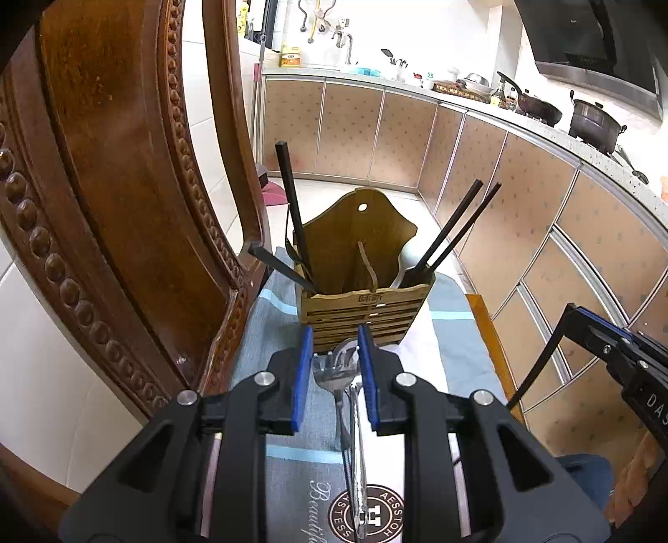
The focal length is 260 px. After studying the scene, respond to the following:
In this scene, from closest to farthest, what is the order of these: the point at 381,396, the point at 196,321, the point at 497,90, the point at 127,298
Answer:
the point at 381,396 → the point at 127,298 → the point at 196,321 → the point at 497,90

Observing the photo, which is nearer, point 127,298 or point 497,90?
point 127,298

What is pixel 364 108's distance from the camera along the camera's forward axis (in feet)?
4.99

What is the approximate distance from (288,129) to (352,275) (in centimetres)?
169.4

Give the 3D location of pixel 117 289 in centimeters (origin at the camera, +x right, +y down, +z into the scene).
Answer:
(-14.3, 1.6, 12.4)

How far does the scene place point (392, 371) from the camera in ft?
0.27

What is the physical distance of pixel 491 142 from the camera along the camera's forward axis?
0.93m

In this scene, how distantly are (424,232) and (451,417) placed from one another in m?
1.55

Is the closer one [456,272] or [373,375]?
[373,375]

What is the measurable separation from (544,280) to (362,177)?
4.976 ft

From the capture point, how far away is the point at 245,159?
266mm

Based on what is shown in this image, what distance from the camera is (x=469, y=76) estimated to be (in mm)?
1237

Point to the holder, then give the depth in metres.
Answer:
(363, 309), 0.265 metres

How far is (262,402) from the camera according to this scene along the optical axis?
6.6cm

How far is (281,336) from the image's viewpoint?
1.109 feet

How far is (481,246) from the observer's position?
3.395 feet

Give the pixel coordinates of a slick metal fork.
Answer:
[334, 376]

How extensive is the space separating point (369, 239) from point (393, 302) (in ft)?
0.25

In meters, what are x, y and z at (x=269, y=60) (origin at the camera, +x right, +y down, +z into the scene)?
(-0.478, -1.531, 1.414)
